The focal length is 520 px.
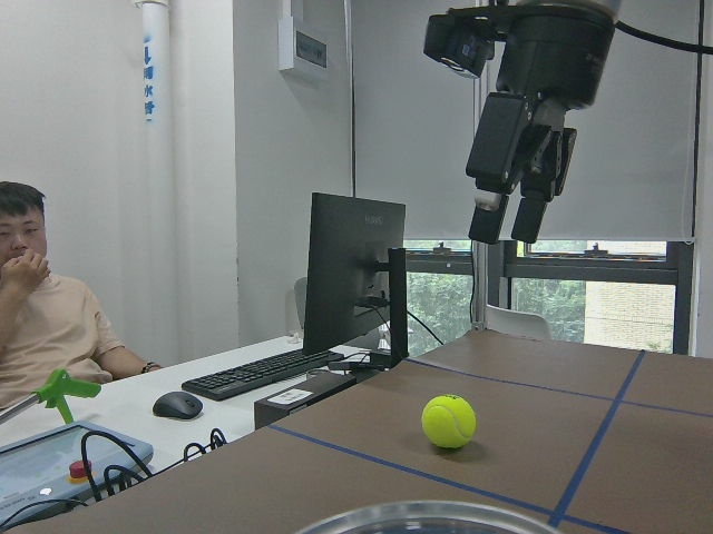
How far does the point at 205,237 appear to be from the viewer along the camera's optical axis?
8.013 feet

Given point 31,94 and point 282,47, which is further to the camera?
point 282,47

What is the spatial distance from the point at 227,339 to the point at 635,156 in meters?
2.042

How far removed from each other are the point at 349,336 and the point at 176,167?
1.734 m

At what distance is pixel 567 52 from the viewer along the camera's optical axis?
1.161 feet

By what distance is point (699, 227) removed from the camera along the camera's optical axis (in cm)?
216.0

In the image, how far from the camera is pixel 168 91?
247.5 cm

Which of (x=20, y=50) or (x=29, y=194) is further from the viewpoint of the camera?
(x=20, y=50)

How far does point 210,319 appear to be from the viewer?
2.455 meters

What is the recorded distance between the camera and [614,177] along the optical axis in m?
2.383

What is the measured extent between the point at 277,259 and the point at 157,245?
0.577m

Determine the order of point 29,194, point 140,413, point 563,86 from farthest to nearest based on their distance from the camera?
point 29,194 > point 140,413 > point 563,86

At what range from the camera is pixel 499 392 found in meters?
0.885

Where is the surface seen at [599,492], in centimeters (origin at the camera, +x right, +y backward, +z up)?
(26.3, -55.8, -24.2)

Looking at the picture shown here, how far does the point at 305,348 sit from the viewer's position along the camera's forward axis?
992 mm

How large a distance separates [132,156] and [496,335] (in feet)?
6.687

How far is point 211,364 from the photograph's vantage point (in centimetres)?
144.3

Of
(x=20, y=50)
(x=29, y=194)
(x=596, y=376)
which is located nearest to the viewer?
(x=596, y=376)

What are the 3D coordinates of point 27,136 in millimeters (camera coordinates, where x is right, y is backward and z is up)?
(-1420, -2222, 574)

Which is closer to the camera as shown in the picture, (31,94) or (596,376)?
(596,376)

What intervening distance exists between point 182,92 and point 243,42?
382 millimetres

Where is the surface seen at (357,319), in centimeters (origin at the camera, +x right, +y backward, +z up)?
(0.1, -117.8, -11.6)

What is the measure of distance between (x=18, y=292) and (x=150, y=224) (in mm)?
1102
